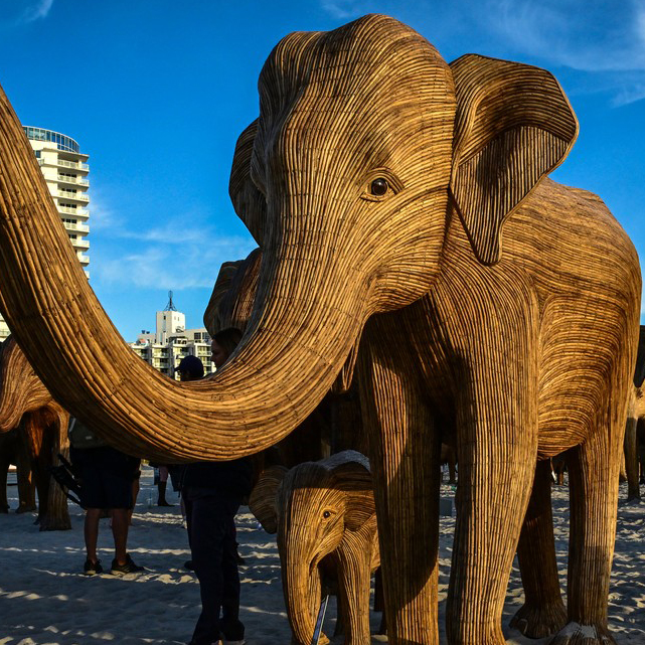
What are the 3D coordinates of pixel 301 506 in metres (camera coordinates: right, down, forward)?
(-0.10, 0.89, 3.92)

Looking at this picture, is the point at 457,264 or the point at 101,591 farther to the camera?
the point at 101,591

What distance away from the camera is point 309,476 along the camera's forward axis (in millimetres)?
4033

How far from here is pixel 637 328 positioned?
405cm

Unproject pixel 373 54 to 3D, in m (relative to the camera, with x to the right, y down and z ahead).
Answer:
(0.16, -0.84, 2.64)

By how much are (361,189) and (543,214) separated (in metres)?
1.20

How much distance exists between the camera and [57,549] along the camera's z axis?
934 cm

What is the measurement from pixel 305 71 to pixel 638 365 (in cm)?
1087

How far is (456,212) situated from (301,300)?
856mm

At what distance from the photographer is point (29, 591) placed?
22.1ft

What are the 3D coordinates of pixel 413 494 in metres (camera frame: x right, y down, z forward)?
(0.36, 0.68, 3.22)

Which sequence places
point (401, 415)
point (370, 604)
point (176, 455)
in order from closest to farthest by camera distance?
1. point (176, 455)
2. point (401, 415)
3. point (370, 604)

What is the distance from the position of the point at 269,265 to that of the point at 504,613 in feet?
12.8

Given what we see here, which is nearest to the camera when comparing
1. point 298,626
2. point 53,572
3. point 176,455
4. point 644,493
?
point 176,455

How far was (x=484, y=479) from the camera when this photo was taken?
117 inches

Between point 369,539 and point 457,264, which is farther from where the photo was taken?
point 369,539

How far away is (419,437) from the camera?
127 inches

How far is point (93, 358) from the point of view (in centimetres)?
172

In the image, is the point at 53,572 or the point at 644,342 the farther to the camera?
the point at 644,342

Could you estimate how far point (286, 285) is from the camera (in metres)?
2.24

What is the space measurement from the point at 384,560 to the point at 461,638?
47cm

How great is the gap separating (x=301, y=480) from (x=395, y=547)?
0.90 m

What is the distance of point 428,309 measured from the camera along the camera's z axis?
2954 mm
